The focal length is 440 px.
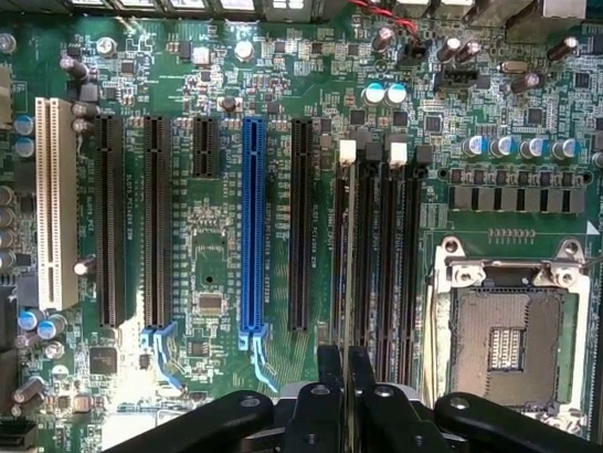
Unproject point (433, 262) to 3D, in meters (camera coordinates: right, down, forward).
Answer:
(0.059, 0.016, 0.193)

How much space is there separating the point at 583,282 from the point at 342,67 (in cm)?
14.6

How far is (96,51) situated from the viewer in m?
0.185

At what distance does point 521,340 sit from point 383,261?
2.93 inches

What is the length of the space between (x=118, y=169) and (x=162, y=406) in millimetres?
107

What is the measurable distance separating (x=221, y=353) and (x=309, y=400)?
0.100m

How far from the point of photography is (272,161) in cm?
19.0

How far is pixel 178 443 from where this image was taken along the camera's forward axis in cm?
8.4

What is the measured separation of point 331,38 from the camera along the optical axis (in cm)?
18.7

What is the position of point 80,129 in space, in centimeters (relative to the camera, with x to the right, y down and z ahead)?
(-8.9, -3.9, 17.6)

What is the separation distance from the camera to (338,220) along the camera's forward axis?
191 millimetres

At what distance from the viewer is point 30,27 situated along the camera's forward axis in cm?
18.4

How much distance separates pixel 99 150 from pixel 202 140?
42mm

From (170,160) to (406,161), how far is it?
102 mm

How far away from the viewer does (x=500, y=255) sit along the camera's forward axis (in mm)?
194

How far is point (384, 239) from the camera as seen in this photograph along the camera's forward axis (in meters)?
0.190

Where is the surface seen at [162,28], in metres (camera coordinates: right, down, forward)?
(-0.059, -0.085, 0.185)

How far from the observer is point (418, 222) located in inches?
7.43
